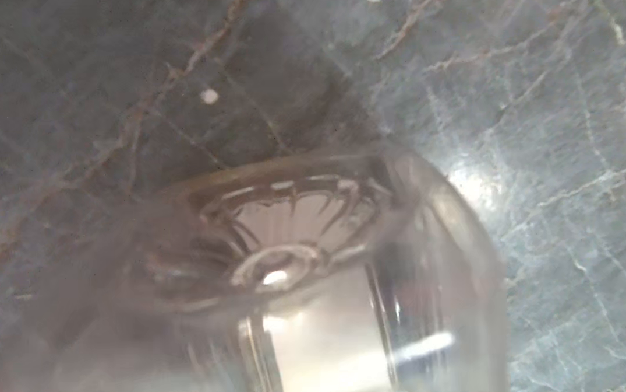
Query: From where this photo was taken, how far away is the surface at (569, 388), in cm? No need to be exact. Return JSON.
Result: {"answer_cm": 11}
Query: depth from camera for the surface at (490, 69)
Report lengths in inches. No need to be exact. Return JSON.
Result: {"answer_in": 3}
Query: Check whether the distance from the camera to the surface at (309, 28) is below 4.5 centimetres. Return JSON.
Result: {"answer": false}
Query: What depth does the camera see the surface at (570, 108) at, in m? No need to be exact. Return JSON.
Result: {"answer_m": 0.09}
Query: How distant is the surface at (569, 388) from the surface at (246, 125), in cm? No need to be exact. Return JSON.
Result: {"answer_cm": 12}
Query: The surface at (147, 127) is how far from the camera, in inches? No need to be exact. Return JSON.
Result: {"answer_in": 3}
